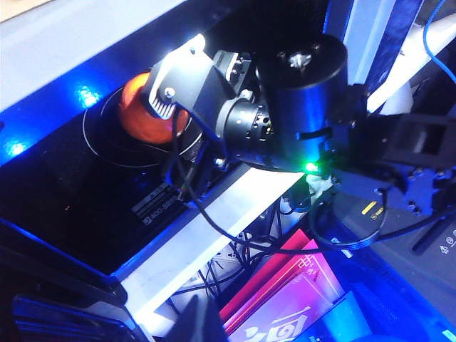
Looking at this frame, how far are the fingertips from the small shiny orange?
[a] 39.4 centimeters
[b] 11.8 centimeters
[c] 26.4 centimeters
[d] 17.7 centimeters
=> c
